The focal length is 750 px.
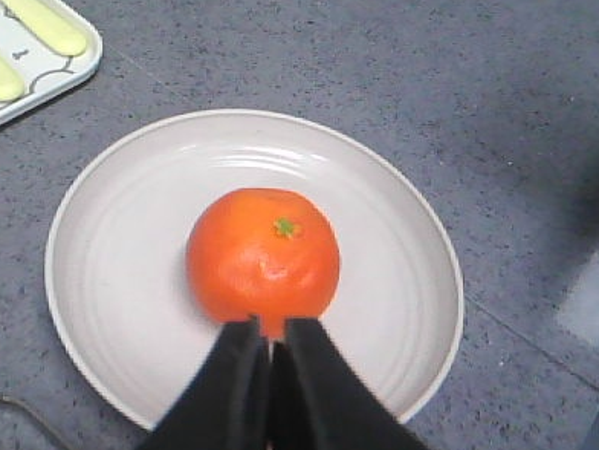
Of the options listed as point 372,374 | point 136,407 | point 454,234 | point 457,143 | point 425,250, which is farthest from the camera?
point 457,143

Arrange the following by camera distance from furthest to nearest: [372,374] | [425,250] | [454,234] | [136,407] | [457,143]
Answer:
[457,143]
[454,234]
[425,250]
[372,374]
[136,407]

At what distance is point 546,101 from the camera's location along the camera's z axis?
1.691 feet

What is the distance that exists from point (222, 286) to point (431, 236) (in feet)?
0.410

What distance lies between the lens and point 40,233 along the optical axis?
373 mm

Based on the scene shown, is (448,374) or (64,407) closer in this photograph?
(64,407)

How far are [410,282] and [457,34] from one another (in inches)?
9.25

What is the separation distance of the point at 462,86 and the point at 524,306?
171 millimetres

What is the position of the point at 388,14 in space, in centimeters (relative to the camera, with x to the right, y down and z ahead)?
(6.5, -15.3, 54.4)

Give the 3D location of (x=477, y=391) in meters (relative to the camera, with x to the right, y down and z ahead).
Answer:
(0.086, 0.080, 0.371)

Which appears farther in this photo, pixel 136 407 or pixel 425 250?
pixel 425 250

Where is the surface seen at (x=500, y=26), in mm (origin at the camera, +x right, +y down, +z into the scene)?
(150, -148, 561)

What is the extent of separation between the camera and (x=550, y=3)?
592 mm

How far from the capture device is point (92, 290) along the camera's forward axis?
350 millimetres

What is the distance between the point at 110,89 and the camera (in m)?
0.443

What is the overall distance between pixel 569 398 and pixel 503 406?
0.036 m

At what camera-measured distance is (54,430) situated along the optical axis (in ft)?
1.027

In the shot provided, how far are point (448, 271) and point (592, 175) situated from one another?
0.513 feet

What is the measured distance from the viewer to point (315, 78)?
486mm

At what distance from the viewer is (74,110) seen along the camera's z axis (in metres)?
0.426

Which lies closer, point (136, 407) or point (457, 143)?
point (136, 407)

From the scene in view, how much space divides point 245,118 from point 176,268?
3.77 inches

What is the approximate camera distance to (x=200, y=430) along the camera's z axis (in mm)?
85
